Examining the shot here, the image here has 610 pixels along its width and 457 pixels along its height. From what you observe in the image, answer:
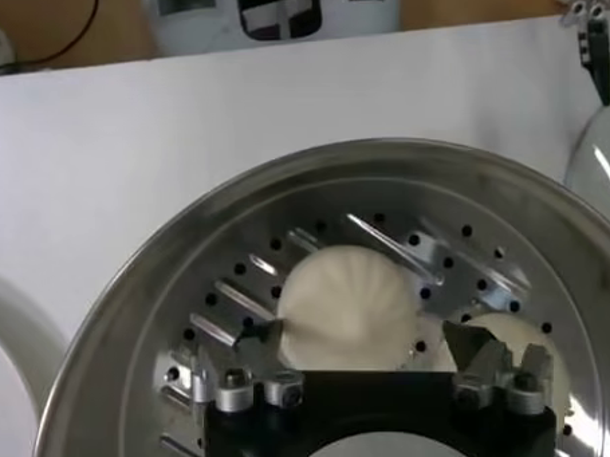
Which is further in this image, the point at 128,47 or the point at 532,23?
the point at 128,47

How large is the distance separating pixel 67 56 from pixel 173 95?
0.88 meters

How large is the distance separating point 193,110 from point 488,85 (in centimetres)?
28.8

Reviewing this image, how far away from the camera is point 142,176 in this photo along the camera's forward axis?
1.339 ft

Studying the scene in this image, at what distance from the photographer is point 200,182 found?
0.41m

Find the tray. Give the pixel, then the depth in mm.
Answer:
(473, 253), 258 mm

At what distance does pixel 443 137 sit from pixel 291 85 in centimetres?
15.4

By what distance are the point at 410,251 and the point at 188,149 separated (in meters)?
0.24

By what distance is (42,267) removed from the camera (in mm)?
398

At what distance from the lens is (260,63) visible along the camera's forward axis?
0.42m

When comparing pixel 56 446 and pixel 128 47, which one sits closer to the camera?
pixel 56 446

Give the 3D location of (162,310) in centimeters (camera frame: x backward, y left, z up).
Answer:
(-24.9, 7.7, -4.4)

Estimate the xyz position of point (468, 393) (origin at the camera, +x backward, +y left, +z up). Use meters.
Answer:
(-0.141, -0.054, -0.054)

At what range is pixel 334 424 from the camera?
5.41 inches

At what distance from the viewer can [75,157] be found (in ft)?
1.33

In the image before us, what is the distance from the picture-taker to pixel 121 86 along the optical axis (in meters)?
0.41

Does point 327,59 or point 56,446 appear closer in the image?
point 56,446

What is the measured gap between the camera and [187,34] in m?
0.92
